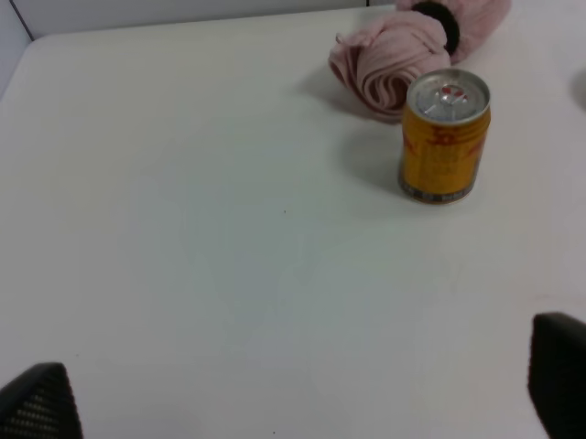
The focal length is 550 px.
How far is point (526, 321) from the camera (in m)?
0.39
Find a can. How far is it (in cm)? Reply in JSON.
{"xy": [443, 136], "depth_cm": 39.7}
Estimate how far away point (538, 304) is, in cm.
39.6
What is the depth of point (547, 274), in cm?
41.0
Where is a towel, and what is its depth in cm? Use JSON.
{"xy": [390, 58], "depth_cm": 46.8}
